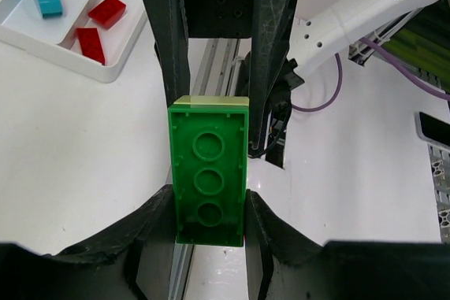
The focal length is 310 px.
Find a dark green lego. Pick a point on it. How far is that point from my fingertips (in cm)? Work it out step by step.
Where the fingertips would meet: at (210, 195), depth: about 14.9 cm
Dark green lego: at (208, 126), depth: about 12.8 cm
Forward = object depth - fingertip depth = 12.8 - 14.9 = -2.1 cm
Right of the fingertips: about 0.0 cm
Down from the fingertips: about -3.1 cm
Total distance = sqrt(forward^2 + right^2 + down^2) = sqrt((-2.1)^2 + 0.0^2 + (-3.1)^2) = 3.7 cm
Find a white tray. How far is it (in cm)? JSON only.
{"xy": [10, 18], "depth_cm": 48.0}
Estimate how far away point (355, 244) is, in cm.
3.4
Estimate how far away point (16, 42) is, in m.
0.454
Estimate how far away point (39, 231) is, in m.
0.387
